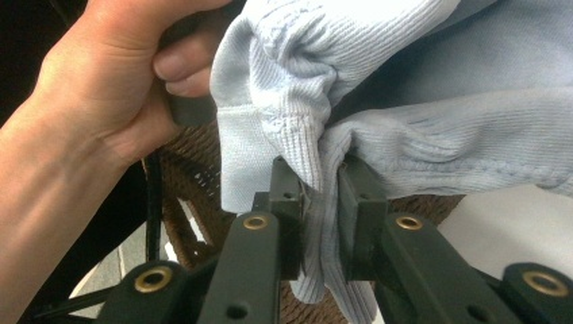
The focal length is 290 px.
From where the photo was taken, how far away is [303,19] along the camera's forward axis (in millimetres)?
79

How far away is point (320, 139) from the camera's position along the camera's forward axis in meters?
0.09

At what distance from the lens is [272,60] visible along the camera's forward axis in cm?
8.5

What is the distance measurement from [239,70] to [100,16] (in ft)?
0.23

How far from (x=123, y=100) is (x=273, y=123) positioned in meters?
0.09

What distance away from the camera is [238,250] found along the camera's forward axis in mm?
62

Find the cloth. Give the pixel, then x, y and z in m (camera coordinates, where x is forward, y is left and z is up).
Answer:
(407, 135), at (0.092, -0.038, 0.008)

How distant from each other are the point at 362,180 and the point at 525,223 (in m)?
0.21

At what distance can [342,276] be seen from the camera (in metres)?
0.09

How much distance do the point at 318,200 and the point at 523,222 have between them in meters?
0.21

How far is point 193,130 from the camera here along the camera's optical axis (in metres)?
0.36

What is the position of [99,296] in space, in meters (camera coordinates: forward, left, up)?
(1.122, 0.719, -0.519)

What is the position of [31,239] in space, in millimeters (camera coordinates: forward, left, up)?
(146, 127, -39)

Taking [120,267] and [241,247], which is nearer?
[241,247]

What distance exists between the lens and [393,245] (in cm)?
6.3

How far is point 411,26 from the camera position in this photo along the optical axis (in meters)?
0.08

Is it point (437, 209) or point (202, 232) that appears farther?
point (202, 232)

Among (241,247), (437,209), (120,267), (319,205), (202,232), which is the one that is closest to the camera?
(241,247)
